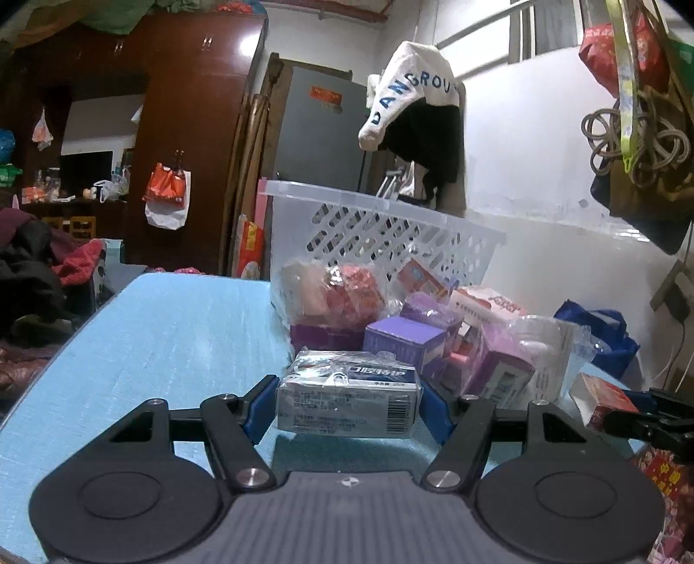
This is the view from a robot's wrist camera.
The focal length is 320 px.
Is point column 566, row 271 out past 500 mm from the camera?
yes
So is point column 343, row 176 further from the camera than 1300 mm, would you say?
yes
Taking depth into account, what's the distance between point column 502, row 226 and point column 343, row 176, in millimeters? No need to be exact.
1878 mm
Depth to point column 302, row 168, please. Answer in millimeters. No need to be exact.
2506 mm
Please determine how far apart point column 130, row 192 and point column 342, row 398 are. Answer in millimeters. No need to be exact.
2550 mm
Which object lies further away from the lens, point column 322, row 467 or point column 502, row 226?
point column 502, row 226
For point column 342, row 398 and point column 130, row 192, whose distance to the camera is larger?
point column 130, row 192
